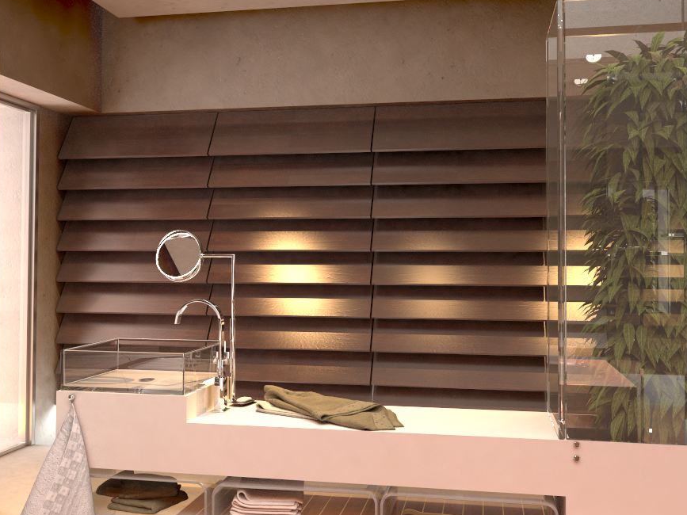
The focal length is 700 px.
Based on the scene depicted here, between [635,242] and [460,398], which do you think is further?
[460,398]

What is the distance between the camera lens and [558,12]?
74.7 inches

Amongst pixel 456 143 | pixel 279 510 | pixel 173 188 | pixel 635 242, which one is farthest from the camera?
pixel 173 188

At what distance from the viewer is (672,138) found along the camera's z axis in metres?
1.84

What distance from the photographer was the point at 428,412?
88.3 inches

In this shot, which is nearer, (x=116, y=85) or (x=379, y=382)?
(x=379, y=382)

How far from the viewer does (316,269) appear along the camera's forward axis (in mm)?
4086

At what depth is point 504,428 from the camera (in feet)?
6.66

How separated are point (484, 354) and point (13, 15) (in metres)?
3.03

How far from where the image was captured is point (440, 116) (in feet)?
13.2

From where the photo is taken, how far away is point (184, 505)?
2255mm

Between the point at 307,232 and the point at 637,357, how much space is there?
2.50 m

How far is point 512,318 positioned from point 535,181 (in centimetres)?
76

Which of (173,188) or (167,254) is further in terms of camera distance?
(173,188)

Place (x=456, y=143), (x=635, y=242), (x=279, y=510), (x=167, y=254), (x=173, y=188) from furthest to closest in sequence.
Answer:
1. (x=173, y=188)
2. (x=456, y=143)
3. (x=167, y=254)
4. (x=279, y=510)
5. (x=635, y=242)

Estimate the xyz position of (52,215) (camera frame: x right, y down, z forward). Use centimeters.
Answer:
(-178, -26, 434)

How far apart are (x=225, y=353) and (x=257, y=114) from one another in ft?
7.62

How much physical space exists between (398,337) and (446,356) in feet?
0.95

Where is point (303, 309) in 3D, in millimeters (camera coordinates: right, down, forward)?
(-228, 299, 4077)

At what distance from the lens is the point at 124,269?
432 cm

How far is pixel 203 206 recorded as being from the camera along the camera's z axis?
4223mm

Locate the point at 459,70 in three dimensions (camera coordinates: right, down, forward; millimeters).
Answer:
(658, -1062, 3960)

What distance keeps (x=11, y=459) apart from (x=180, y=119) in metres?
2.16
